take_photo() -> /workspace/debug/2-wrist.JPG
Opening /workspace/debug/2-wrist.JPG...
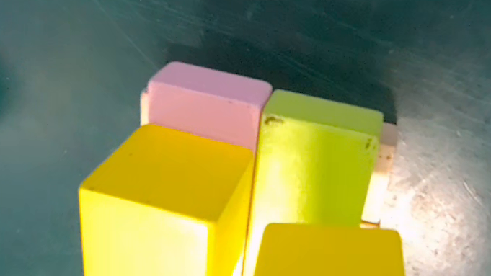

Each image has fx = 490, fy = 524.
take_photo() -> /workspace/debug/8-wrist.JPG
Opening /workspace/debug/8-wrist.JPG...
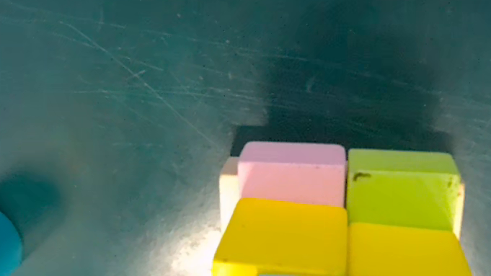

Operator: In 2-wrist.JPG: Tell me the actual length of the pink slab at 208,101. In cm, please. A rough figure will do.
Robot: Roughly 3 centimetres at its longest.
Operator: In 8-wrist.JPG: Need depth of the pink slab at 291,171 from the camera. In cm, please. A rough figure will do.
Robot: Roughly 13 centimetres from the viewpoint.
